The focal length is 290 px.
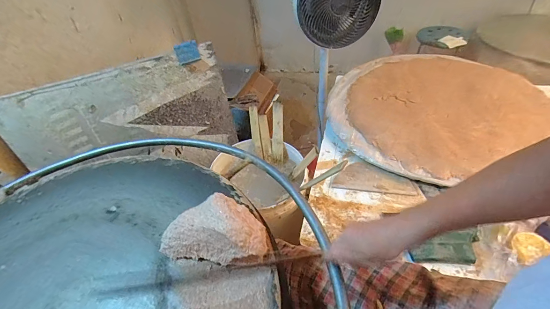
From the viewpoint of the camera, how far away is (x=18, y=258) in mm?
476

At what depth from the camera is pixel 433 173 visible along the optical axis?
733 mm

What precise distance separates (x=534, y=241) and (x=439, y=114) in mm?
431

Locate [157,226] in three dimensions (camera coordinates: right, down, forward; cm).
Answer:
(-20.5, 12.6, 49.9)

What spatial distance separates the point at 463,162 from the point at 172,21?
1325mm

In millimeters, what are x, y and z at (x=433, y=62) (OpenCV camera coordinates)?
(598, -346, 1076)

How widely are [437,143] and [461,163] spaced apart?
86 millimetres

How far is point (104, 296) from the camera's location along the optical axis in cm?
41.5

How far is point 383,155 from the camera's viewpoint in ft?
2.615

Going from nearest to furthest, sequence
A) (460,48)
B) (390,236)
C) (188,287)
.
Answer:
(390,236)
(188,287)
(460,48)

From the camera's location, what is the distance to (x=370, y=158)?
80.3cm

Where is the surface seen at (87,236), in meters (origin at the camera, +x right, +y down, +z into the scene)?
(-0.324, 0.142, 0.494)

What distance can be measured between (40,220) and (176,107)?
49.1cm

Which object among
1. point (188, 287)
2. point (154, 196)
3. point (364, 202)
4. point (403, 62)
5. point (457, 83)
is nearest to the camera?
point (188, 287)

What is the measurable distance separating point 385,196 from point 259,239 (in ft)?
1.440

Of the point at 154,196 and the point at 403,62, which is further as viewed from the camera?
the point at 403,62

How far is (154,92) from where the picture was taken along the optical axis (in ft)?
2.852

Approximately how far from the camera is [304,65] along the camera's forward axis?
2.576 metres

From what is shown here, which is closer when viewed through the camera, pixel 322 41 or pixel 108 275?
pixel 108 275

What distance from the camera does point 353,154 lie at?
848 mm

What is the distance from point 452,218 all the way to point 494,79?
0.878 m

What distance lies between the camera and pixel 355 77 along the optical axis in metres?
1.085

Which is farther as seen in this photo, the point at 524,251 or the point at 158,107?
the point at 158,107
